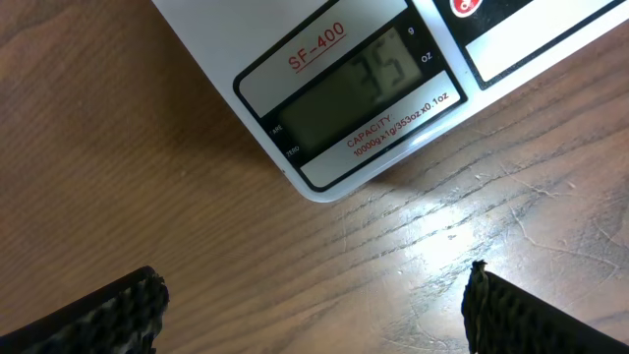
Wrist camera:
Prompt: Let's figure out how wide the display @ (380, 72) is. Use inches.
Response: 0.7 inches

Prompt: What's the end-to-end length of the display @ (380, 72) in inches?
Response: 2.0 inches

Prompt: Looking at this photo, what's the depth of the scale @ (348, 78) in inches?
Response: 4.5 inches

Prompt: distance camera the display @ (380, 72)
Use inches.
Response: 4.5 inches

